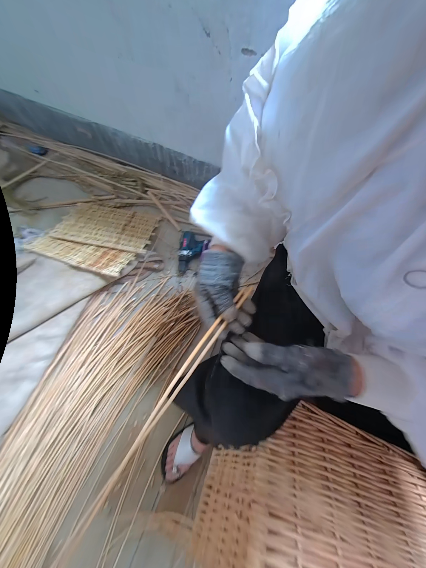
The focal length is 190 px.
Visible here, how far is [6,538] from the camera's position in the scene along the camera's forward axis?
55.6cm

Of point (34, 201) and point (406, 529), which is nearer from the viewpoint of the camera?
point (406, 529)

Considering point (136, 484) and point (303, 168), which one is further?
point (136, 484)

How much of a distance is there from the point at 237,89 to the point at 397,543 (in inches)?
37.30

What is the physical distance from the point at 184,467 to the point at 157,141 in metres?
1.163

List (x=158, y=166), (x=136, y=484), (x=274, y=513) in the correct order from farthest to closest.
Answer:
(x=158, y=166), (x=136, y=484), (x=274, y=513)

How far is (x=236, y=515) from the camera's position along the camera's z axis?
11.30 inches

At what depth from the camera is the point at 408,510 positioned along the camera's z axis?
306mm

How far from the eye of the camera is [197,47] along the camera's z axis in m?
0.451

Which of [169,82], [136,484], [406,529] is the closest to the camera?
[406,529]

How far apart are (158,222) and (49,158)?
70.0 cm

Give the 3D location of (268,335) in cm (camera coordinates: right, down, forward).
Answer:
(9.8, 9.1, 32.7)

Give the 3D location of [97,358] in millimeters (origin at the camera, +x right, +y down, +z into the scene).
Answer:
(-429, 278, 688)

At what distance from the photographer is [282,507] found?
25.9 centimetres

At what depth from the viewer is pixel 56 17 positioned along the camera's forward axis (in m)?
0.530

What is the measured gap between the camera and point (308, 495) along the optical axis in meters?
0.279

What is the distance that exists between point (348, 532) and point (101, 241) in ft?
3.176

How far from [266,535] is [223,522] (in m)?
0.113

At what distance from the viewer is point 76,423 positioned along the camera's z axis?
24.66 inches

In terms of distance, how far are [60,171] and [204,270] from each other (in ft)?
3.811

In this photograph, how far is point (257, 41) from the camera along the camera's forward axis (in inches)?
16.23

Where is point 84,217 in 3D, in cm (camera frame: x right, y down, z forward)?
(-56.9, -29.5, 82.0)
